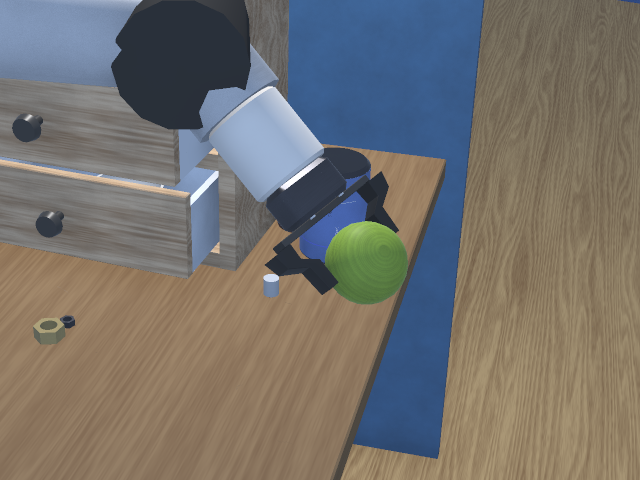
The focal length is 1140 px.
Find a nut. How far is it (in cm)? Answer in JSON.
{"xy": [49, 331], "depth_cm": 107.9}
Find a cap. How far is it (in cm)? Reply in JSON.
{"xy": [271, 285], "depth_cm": 116.2}
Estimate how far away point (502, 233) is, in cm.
269.7
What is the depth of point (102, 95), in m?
1.063
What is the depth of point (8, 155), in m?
1.130
